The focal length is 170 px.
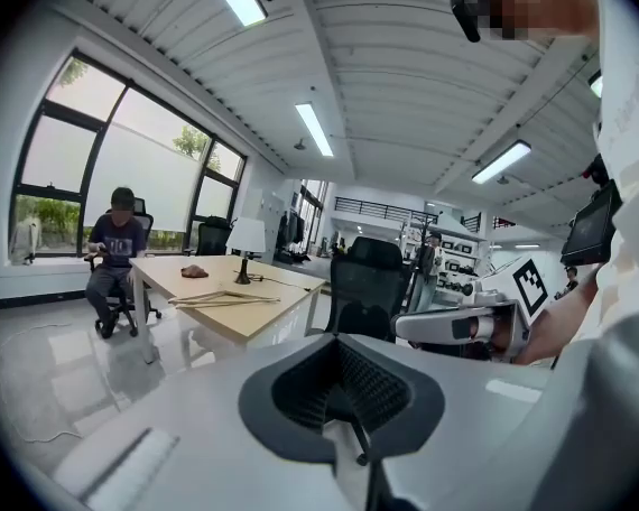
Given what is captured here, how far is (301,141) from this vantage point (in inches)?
94.15

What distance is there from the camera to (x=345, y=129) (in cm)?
215.1

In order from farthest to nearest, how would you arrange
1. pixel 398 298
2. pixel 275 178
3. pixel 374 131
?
1. pixel 275 178
2. pixel 374 131
3. pixel 398 298

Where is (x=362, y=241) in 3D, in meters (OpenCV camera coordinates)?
(0.264, -0.086, 1.008)

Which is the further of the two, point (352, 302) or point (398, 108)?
point (398, 108)

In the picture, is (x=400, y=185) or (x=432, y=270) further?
(x=400, y=185)

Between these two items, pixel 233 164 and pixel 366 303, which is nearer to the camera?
pixel 366 303

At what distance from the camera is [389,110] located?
1.605 metres

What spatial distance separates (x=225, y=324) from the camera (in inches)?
19.33

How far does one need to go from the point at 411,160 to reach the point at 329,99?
1974 mm

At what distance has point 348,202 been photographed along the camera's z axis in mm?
4976

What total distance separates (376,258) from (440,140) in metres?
2.351

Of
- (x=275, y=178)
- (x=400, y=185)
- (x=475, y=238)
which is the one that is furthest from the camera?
(x=275, y=178)

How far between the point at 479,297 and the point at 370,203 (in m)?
5.093

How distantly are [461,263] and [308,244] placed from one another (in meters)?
4.081

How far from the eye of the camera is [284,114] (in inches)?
84.67

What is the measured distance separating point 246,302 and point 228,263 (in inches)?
28.94

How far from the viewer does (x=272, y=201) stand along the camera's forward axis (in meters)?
3.529

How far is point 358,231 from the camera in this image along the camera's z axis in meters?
5.035

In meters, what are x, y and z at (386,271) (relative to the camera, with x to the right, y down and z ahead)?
(0.409, 0.103, 0.985)

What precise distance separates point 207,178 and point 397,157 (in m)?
3.534

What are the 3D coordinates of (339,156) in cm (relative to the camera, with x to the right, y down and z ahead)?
(37.1, -199.1, 304.2)

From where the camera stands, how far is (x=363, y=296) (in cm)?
97.2
